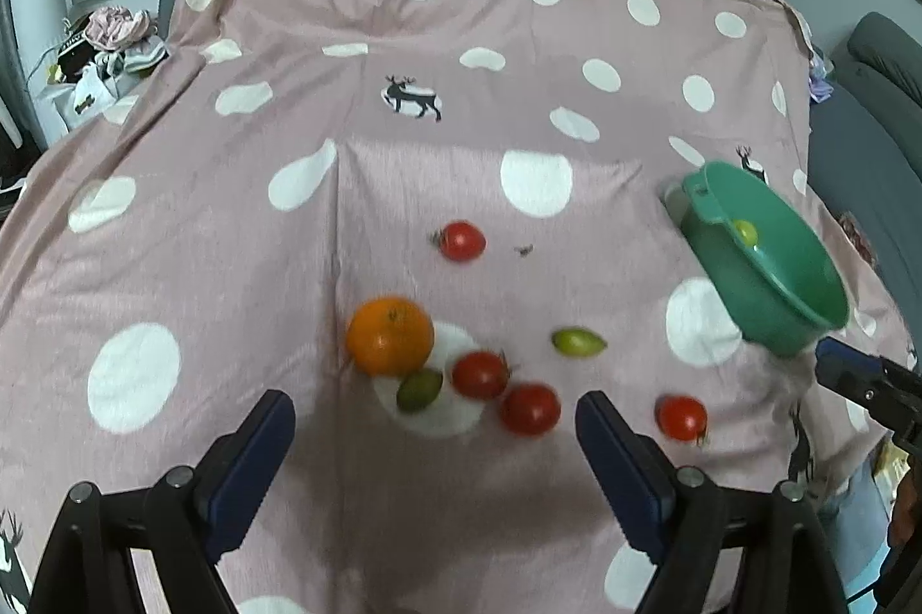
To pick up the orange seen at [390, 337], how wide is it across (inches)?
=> Approximately 1.7 in.
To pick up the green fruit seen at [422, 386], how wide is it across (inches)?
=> Approximately 0.8 in.
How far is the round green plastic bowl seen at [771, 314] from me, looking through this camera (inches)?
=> Approximately 8.5 in.
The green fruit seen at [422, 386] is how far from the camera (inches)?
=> Approximately 7.6 in.
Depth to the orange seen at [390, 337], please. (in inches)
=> Approximately 7.3 in.
